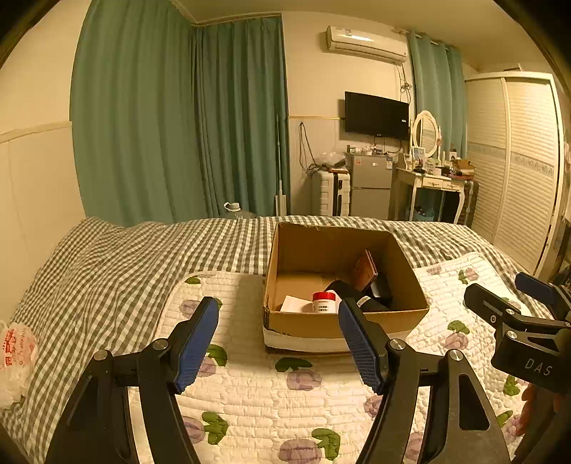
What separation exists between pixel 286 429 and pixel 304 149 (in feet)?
7.306

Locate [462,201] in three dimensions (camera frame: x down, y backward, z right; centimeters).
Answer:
(-45.4, -168.8, 198.0)

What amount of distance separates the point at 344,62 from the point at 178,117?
172.2 cm

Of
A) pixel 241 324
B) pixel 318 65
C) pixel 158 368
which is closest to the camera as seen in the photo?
pixel 158 368

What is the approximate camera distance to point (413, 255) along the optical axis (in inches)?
18.53

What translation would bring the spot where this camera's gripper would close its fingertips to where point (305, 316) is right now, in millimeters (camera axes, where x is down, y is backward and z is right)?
(44, -102, 32)

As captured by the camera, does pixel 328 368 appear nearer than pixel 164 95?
Yes

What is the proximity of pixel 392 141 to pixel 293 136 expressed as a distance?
41.51 inches

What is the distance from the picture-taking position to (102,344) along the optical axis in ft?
0.724

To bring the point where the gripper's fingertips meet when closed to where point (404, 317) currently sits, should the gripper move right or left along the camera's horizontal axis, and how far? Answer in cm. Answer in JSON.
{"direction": "right", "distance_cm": 16.3}

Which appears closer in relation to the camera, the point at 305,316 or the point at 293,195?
the point at 305,316

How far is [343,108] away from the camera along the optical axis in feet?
6.005

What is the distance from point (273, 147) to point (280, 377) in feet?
7.179

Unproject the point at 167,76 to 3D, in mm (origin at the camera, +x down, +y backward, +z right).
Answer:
(-1297, -1173, -844)

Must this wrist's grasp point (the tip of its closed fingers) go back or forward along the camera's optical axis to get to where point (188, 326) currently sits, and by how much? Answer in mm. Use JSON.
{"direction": "back", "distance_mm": 46}

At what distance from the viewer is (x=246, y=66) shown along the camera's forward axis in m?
1.685

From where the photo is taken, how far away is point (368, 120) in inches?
71.14

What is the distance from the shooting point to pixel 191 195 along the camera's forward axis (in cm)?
191.7

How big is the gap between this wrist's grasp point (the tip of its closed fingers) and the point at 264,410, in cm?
18.6

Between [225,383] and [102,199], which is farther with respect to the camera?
[102,199]

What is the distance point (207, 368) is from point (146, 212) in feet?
4.182

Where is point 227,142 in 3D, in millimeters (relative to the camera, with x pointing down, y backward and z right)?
(-1053, -2067, -512)

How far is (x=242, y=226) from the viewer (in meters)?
0.601

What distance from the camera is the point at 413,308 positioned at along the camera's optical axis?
0.885ft

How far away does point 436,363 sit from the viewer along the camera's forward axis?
6.3 centimetres

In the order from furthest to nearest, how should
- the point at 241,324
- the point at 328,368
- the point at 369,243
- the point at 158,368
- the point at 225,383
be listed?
the point at 369,243 → the point at 241,324 → the point at 328,368 → the point at 225,383 → the point at 158,368

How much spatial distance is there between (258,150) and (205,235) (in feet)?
5.941
